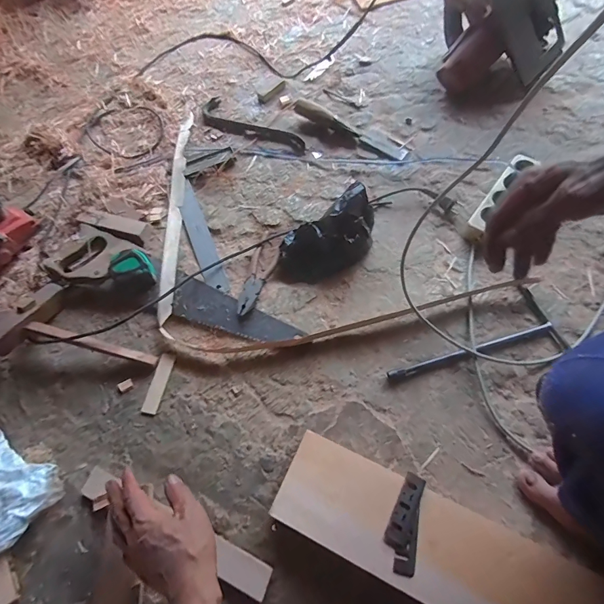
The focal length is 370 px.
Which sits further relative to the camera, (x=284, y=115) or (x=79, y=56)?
(x=79, y=56)

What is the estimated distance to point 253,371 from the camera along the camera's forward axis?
0.606 metres

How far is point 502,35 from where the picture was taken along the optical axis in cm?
80.1

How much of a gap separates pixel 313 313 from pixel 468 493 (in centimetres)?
34.6

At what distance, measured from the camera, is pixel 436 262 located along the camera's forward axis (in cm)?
68.4

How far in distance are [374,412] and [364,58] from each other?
2.913 feet

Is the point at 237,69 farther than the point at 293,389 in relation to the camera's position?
Yes

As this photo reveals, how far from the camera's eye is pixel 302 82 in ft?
3.070

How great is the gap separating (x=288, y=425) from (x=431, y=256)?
0.399m

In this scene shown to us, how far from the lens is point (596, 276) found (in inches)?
25.76

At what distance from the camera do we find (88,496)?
1.730 feet

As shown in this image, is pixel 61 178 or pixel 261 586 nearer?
pixel 261 586

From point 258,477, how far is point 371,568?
181 millimetres

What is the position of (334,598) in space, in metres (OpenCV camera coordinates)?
(0.040, 0.370, 0.464)

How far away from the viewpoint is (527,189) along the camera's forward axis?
1.110ft

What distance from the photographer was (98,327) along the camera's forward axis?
0.661 meters

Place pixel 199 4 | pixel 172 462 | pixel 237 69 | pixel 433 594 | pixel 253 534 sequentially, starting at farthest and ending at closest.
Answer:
pixel 199 4, pixel 237 69, pixel 172 462, pixel 253 534, pixel 433 594

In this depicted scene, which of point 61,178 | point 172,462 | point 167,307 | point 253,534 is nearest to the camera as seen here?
point 253,534

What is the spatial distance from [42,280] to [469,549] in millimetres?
805

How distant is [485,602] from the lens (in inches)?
16.85

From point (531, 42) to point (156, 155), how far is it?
857mm

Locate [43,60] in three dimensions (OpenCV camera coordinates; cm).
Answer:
(-74.2, -69.3, 105.4)

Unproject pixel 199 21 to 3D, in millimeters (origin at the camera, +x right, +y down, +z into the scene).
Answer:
(-309, -839, 1102)
